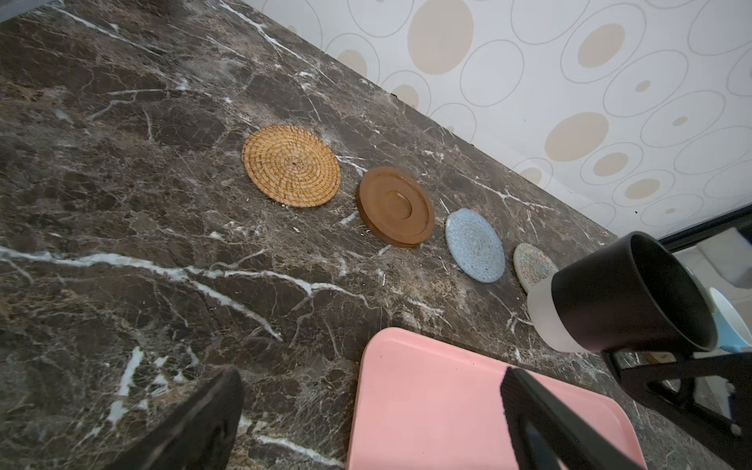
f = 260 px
The real width of the smooth brown disc at x=393, y=201 is roughly 0.106 m.
Looking through the camera, the blue-grey knitted round at x=474, y=242 is about 0.373 m away.
Of the black mug at x=622, y=300 and the smooth brown disc at x=393, y=201, the more distant from the viewpoint is the smooth brown disc.
A string stretched from the black mug at x=622, y=300 to the blue-grey knitted round at x=474, y=242 would measure 0.184 m.
